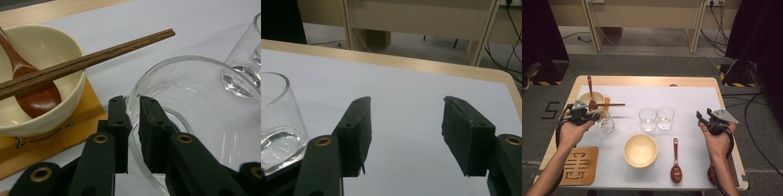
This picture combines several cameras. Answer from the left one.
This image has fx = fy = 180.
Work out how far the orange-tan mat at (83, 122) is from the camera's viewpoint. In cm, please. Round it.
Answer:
20 cm or so.
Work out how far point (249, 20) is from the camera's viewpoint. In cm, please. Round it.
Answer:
35 cm or so.
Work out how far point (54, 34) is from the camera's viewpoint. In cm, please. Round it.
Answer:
19 cm or so.
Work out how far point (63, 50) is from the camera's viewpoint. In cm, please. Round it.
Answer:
19 cm or so.
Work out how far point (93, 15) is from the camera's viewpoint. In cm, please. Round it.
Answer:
32 cm or so.
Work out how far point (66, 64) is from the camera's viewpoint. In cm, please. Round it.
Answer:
15 cm or so.
